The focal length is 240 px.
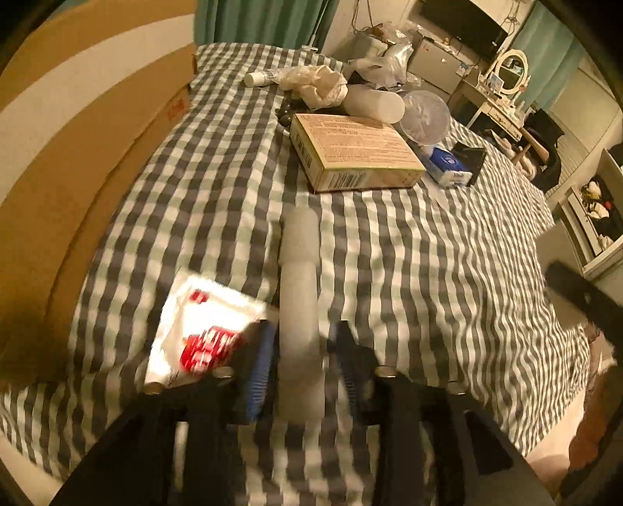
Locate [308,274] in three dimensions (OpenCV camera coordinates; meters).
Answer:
(0.003, 0.004, 0.129)

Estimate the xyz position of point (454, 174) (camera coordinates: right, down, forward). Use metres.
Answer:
(0.161, -0.097, 0.204)

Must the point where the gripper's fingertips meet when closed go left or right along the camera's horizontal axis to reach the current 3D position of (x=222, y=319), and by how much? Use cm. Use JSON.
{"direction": "left", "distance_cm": 4.1}

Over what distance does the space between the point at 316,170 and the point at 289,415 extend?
0.15m

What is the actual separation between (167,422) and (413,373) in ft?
0.44

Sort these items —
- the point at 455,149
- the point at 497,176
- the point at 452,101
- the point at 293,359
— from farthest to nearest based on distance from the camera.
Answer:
the point at 452,101 → the point at 497,176 → the point at 455,149 → the point at 293,359

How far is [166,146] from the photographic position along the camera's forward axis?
0.16m

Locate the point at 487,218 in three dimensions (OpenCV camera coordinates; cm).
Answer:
(23.7, -6.0, 23.5)

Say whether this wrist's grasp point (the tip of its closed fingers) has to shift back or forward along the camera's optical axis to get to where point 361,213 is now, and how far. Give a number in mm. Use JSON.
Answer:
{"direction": "forward", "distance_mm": 43}

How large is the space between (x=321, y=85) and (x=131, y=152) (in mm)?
183

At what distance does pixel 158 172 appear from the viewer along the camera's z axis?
5.92 inches

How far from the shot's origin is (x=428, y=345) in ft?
0.45

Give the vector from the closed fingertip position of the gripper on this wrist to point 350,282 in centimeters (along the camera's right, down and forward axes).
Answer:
(3.0, -2.4, 1.6)

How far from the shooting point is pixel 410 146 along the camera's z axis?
0.709 feet

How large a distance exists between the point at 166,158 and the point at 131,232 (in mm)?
73

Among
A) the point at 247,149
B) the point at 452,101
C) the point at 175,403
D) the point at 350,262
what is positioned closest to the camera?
the point at 175,403

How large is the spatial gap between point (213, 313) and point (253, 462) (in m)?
0.08

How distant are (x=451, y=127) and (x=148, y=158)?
1.453ft

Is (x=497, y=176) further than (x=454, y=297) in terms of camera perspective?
Yes

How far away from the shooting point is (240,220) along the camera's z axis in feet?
0.48

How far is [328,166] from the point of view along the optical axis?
0.15 meters

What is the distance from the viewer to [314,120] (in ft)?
0.56

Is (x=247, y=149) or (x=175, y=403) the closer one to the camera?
(x=175, y=403)

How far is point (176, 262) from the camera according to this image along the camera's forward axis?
129 millimetres

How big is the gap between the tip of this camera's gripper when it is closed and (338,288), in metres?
0.03

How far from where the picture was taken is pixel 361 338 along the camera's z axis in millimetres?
132

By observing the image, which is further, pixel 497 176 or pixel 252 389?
pixel 497 176
